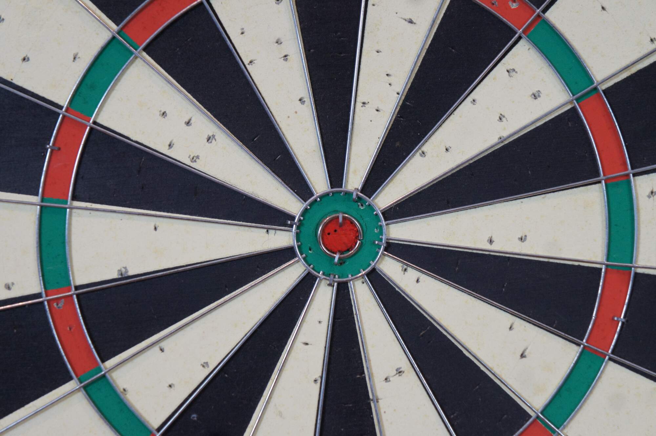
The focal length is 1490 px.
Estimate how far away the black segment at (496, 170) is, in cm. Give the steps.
Endpoints: (384, 212), (595, 159)
Actual size ~ 7.9 cm
Size in the image = sqrt((595 - 384)**2 + (212 - 159)**2) = 218 px
Distance = focal length * actual size / size in the image = 1490 * 7.9 / 218 = 54.0 cm
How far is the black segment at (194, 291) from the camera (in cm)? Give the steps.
Endpoints: (78, 303), (295, 255)
Actual size ~ 8.0 cm
Size in the image = sqrt((295 - 78)**2 + (303 - 255)**2) = 222 px
Distance = focal length * actual size / size in the image = 1490 * 8.0 / 222 = 53.7 cm
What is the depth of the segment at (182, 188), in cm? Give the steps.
Endpoints: (87, 138), (286, 225)
Actual size ~ 7.8 cm
Size in the image = sqrt((286 - 87)**2 + (225 - 138)**2) = 217 px
Distance = focal length * actual size / size in the image = 1490 * 7.8 / 217 = 53.6 cm
